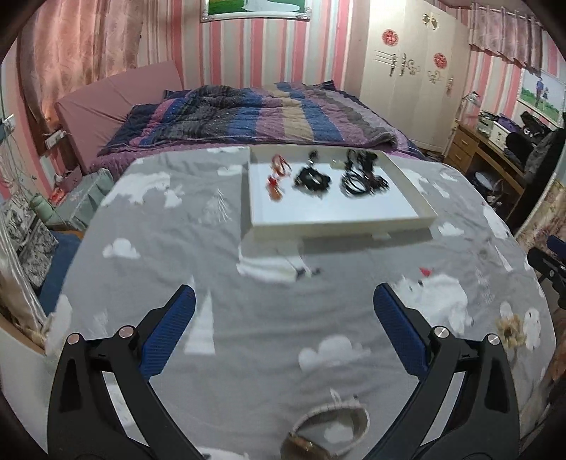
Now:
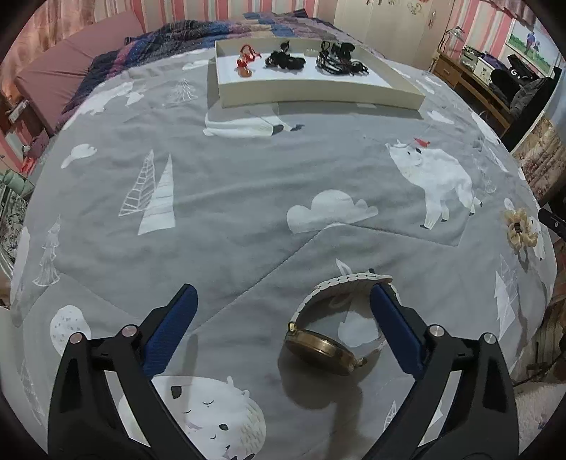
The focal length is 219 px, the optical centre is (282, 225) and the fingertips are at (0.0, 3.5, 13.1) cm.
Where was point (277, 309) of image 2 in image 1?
[285, 418]
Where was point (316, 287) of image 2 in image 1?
[311, 409]
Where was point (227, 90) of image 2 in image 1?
[259, 228]
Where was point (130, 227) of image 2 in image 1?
[178, 345]
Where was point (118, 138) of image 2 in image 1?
[160, 250]
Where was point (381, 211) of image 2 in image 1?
[373, 351]
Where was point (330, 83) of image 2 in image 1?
[349, 224]
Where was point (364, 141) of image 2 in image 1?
[372, 282]
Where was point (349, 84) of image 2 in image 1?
[366, 222]
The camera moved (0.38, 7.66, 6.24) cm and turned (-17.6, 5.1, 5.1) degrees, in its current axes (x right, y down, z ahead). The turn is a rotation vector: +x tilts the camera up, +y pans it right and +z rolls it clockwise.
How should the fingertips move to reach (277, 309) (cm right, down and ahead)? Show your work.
In image 1: (285, 418)
Lens distortion: too large to triangulate
Depth by eye: about 13.6 cm
Right of the camera: about -0.3 cm
Down from the camera: about 5.5 cm
From the fingertips = (right, down, depth) - fingertips = (-0.3, 5.5, 13.6) - (0.0, 3.5, 13.1) = (-0.3, 2.0, 0.5) cm
Is that point where the fingertips would close? no
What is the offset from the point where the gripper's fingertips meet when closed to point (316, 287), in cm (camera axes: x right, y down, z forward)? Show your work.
In image 1: (311, 409)
Lens distortion: too large to triangulate
Depth by eye: about 12.7 cm
Right of the camera: about 2.1 cm
Down from the camera: about 3.7 cm
From the fingertips = (right, down, depth) - fingertips = (2.1, 3.7, 12.7) - (0.0, 3.5, 13.1) = (2.1, 0.2, -0.4) cm
Is that point where the fingertips would close? maybe
